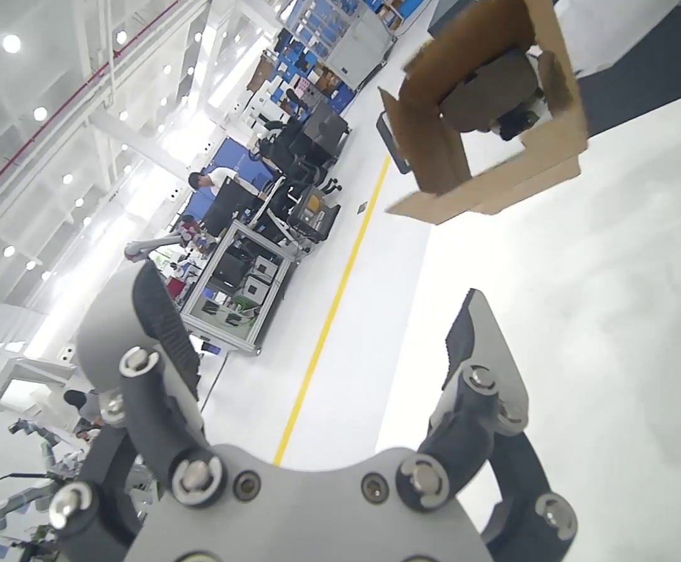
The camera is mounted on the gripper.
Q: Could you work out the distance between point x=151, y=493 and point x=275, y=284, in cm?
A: roughly 275.0 cm
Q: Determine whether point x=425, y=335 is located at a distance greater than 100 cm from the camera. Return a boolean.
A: False
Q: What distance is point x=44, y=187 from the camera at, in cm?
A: About 605.2 cm.
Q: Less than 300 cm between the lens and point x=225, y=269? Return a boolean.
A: False
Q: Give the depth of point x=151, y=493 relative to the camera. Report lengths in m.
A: 3.101 m from the camera.
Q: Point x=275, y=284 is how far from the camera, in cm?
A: Approximately 333.6 cm.
